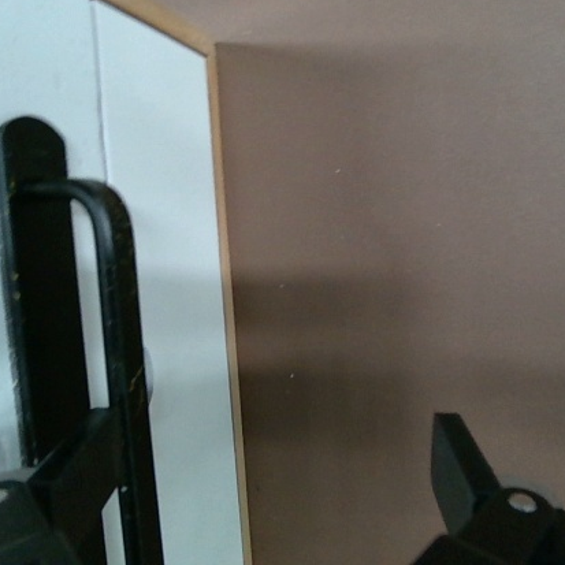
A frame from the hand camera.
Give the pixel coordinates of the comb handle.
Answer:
I'd need a view that shows the comb handle, and this one doesn't.
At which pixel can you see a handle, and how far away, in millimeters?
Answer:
[122, 320], 166 mm
